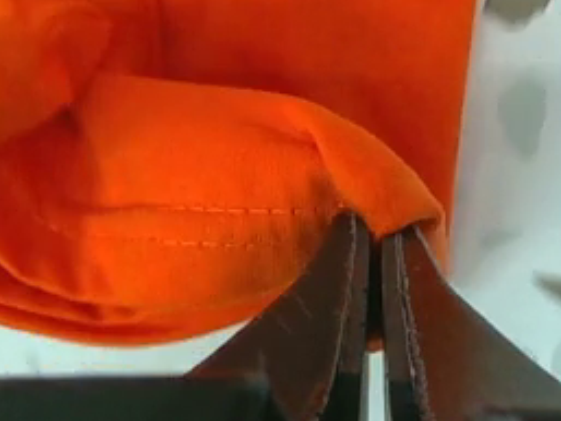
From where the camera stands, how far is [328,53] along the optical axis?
0.222 meters

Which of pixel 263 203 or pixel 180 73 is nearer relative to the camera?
pixel 263 203

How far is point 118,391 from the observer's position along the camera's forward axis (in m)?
0.036

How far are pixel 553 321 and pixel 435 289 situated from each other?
0.471 ft

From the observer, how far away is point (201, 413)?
0.035 metres

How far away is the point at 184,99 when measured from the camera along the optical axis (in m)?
0.159

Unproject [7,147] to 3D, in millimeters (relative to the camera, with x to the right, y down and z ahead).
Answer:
(-48, -12, 160)

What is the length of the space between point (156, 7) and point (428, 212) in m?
0.122

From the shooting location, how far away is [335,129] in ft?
0.462

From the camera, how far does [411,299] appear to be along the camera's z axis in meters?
0.103

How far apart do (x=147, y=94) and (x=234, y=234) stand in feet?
0.107

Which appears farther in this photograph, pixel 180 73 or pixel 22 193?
pixel 180 73

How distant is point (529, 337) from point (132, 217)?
0.434 feet

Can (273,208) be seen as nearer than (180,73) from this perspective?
Yes

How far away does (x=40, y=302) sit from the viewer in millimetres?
164

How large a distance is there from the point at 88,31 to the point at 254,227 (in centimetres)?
5.6

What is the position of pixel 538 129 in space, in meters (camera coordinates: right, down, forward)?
(0.067, -0.021, 0.218)

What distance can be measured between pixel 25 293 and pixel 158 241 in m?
0.029

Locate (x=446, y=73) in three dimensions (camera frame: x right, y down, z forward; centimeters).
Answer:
(4.2, -3.5, 21.5)

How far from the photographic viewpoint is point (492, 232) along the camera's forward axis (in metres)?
0.233

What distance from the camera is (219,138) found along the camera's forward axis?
0.153 meters
